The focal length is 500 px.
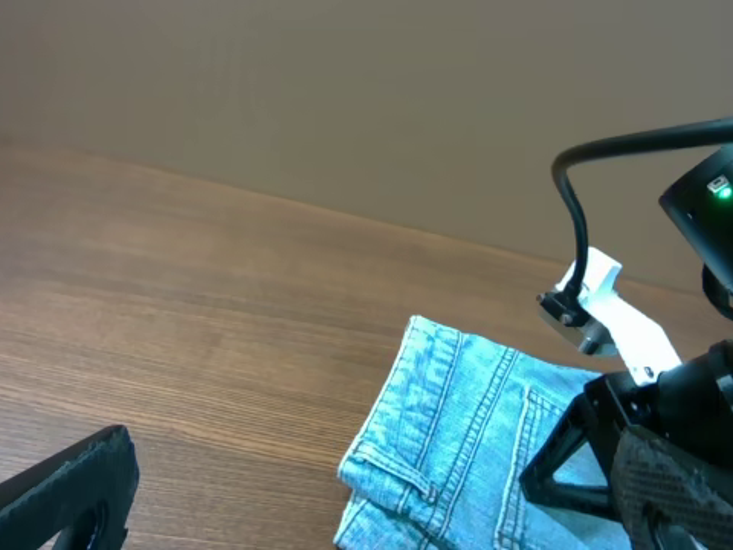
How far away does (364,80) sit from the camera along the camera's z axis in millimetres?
524

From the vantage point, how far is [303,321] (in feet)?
1.352

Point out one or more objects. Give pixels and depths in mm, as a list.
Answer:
- shorts (365, 512): 267 mm

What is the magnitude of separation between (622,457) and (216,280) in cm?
38.6

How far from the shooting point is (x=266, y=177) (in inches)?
23.43

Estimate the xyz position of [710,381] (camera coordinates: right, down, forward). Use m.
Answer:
(0.146, 0.045, 0.204)

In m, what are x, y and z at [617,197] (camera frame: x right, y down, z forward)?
(0.295, -0.091, 0.572)

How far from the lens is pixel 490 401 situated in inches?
13.76

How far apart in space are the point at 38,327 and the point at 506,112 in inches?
18.45

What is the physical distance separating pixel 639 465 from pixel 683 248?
62.2cm

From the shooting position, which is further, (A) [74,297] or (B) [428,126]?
(B) [428,126]

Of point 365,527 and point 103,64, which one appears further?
point 103,64

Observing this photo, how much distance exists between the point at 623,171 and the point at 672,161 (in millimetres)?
53

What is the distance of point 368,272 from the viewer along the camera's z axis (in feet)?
1.658

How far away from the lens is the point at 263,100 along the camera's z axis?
1.789 ft

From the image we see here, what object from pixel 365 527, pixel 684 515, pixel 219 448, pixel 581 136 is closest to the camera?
pixel 684 515

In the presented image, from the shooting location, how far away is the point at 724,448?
7.70 inches

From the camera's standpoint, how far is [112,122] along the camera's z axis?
0.572 m
